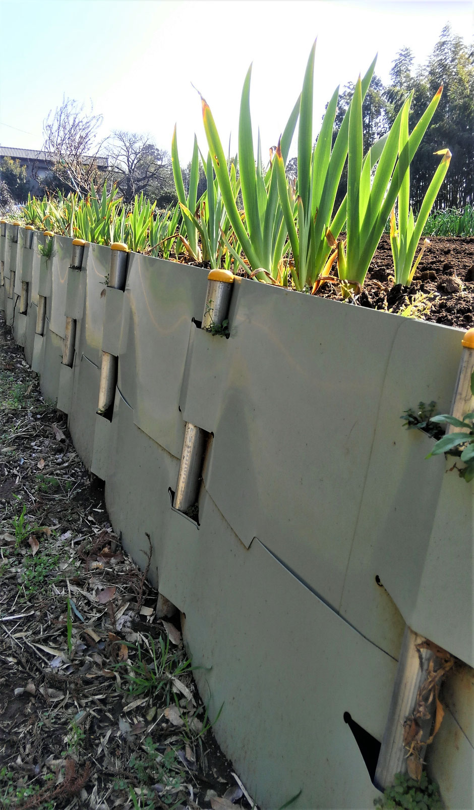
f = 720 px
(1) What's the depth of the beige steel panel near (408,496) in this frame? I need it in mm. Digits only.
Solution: 753
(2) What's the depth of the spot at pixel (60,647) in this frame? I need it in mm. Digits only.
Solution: 1233
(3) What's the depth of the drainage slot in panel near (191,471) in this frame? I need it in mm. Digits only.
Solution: 1206
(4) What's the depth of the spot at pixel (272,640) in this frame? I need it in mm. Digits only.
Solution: 939
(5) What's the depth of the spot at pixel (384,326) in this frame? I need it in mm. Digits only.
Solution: 795
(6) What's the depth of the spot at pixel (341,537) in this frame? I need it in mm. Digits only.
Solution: 836
